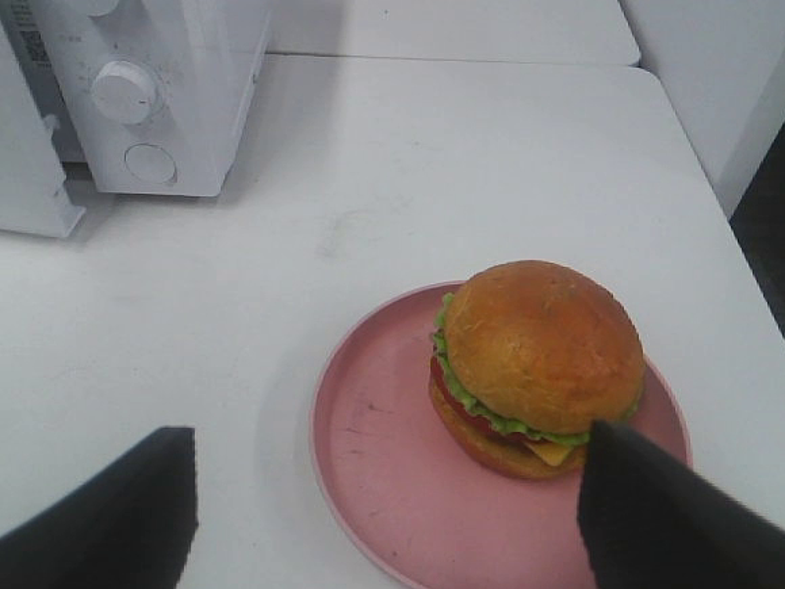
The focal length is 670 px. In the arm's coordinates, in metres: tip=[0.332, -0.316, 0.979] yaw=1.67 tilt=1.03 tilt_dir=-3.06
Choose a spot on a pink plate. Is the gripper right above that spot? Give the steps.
Pink plate: at (390, 458)
Going straight down, the gripper lands: below the picture
Offset right in the picture ~ 0.014 m
Offset up in the picture ~ 0.115 m
Picture right, in the arm's axes = (cos(yaw), sin(yaw)) = (cos(1.67), sin(1.67)) = (-0.099, 0.995)
Picture up, in the arm's axes = (-sin(yaw), cos(yaw)) = (-0.995, -0.099)
Move = offset right * picture right + offset up * picture up = 0.014 * (-0.099, 0.995) + 0.115 * (-0.995, -0.099) = (-0.116, 0.003) m
Target = tip + move = (0.332, -0.316) + (-0.116, 0.003) = (0.216, -0.313) m
Distance to move = sqrt((-0.116)**2 + 0.003**2) = 0.116 m
Lined up (within 0.02 m)? 0.116 >= 0.02, so no
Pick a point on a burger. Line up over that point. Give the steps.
Burger: at (540, 366)
Going straight down, the gripper lands: below the picture
Offset right in the picture ~ 0.080 m
Offset up in the picture ~ 0.120 m
Picture right, in the arm's axes = (cos(yaw), sin(yaw)) = (cos(1.67), sin(1.67)) = (-0.099, 0.995)
Picture up, in the arm's axes = (-sin(yaw), cos(yaw)) = (-0.995, -0.099)
Move = offset right * picture right + offset up * picture up = 0.080 * (-0.099, 0.995) + 0.120 * (-0.995, -0.099) = (-0.127, 0.068) m
Target = tip + move = (0.332, -0.316) + (-0.127, 0.068) = (0.205, -0.248) m
Distance to move = sqrt((-0.127)**2 + 0.068**2) = 0.144 m
Lined up already (within 0.02 m)? 0.144 >= 0.02, so no
